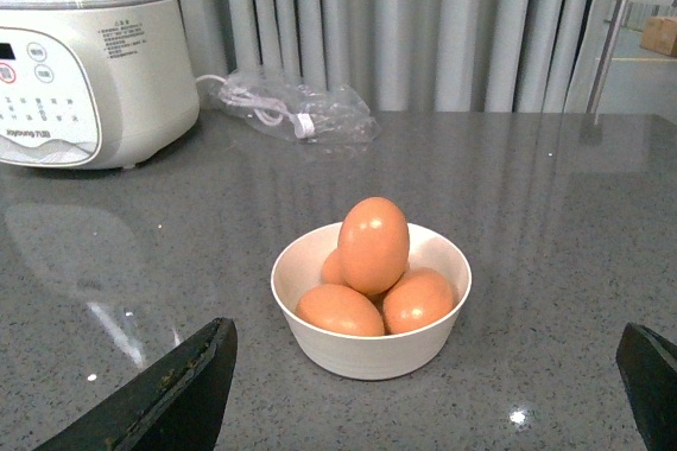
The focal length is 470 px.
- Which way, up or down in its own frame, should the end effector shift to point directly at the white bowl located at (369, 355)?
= down
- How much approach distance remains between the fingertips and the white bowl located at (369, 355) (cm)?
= 10.6
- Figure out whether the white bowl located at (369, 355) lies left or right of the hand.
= left
